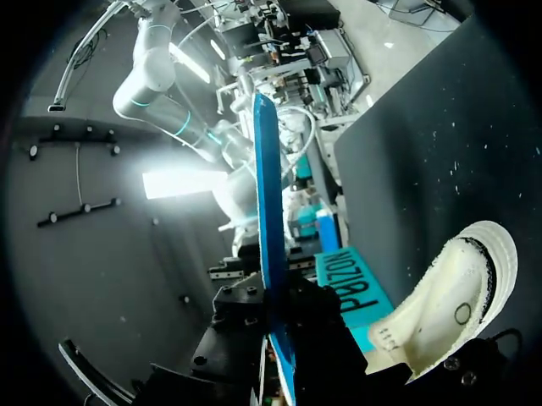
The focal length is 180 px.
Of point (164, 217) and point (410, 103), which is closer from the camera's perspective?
point (410, 103)

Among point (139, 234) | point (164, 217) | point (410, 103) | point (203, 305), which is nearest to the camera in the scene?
point (410, 103)

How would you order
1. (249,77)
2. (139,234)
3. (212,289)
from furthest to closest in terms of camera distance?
(212,289) → (139,234) → (249,77)

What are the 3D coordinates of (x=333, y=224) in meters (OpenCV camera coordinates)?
(0.465, 0.136, 1.399)

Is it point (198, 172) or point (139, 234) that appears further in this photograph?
point (198, 172)

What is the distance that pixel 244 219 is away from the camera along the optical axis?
0.38 m

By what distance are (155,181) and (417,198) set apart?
218.1 cm

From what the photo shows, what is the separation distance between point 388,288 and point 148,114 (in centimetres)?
74.5

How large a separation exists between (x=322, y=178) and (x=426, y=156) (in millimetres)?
1167

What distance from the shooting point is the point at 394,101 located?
0.16m

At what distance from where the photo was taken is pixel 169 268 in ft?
7.78

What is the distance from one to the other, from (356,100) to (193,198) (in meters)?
3.16

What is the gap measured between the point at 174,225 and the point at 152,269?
841 mm

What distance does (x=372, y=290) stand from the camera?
1.184 ft

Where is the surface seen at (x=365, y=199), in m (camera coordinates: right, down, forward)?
(0.220, -0.021, 0.401)

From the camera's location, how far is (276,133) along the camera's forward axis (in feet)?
0.25

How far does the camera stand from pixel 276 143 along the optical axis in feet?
0.25

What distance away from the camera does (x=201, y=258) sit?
3220 mm

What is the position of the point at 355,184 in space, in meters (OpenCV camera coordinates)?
(0.221, -0.064, 0.463)

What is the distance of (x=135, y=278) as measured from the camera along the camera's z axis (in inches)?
66.45

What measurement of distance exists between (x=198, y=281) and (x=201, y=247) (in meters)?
0.68

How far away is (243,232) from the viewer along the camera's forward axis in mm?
324

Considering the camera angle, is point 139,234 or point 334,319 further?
point 139,234
